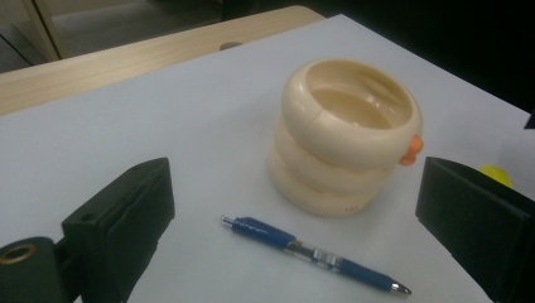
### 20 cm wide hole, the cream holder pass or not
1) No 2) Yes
2)

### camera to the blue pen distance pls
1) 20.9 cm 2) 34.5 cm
1)

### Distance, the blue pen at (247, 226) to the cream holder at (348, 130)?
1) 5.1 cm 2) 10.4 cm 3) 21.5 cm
2)

